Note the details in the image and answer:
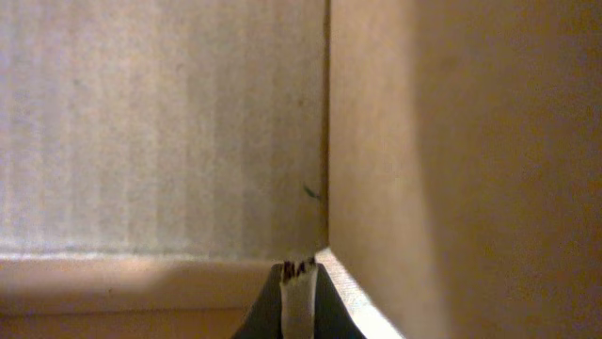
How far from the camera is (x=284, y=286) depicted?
0.08m

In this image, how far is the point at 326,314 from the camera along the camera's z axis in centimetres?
6.3
